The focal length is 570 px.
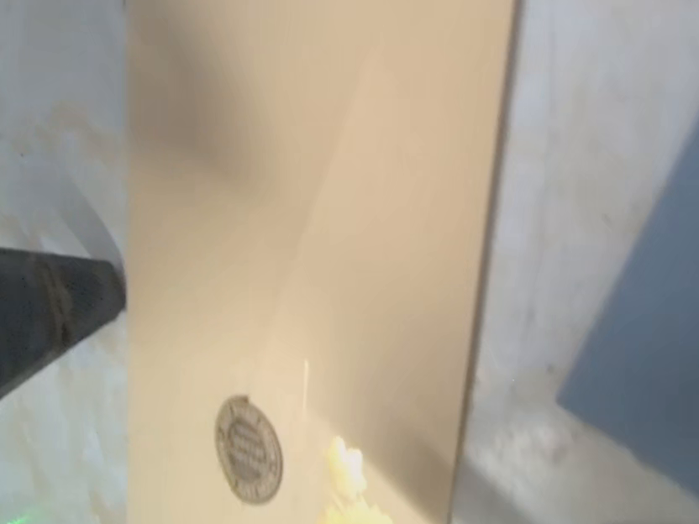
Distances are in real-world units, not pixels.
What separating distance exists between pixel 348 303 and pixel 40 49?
13.4cm

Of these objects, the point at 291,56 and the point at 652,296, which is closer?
the point at 652,296

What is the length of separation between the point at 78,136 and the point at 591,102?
0.149 m

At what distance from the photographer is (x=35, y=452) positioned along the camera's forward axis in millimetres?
217

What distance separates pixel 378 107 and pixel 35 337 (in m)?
0.068

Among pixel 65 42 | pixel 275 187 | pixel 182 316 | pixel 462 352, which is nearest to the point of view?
pixel 462 352

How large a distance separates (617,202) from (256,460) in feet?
0.332

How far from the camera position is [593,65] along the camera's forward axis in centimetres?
8.2

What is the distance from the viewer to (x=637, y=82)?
0.078 m

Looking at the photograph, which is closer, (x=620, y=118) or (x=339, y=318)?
(x=620, y=118)

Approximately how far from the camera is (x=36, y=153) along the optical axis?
0.192m

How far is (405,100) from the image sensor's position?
0.338ft

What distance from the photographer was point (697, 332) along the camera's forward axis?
0.077 metres

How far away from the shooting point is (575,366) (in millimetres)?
89

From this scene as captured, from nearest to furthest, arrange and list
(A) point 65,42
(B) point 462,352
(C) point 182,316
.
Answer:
(B) point 462,352 < (C) point 182,316 < (A) point 65,42

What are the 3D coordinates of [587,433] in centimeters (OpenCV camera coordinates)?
(3.9, 2.6, 8.9)

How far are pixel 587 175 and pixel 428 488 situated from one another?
63mm

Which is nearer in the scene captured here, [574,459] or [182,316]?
[574,459]

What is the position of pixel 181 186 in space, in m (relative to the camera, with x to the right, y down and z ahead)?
(-0.042, -0.018, 0.147)

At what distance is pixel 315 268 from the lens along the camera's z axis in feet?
0.399

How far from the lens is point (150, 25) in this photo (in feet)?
0.484

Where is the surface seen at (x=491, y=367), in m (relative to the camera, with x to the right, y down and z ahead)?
(0.025, 0.018, 0.099)
